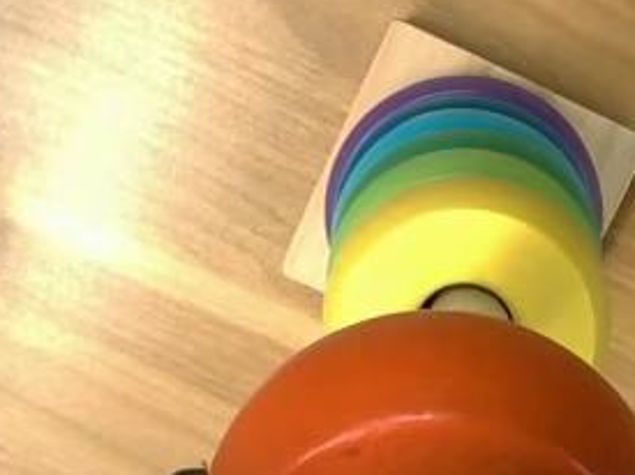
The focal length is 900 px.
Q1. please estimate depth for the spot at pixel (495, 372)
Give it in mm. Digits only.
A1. 80

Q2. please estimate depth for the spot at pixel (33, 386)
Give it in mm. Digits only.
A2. 318

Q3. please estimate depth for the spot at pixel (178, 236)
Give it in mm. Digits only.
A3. 298

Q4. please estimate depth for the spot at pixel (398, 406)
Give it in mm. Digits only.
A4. 78

